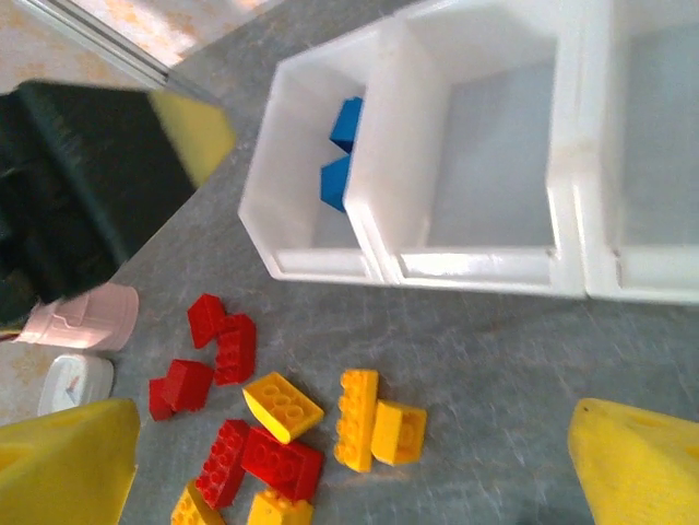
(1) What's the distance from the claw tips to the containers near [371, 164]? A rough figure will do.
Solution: 19 cm
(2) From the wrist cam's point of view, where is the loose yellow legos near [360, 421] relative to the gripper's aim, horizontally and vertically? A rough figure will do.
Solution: Right: 0 cm, down: 15 cm
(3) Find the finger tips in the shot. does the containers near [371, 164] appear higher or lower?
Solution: Higher
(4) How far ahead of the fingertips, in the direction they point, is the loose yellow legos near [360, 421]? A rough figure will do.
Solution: 14 cm
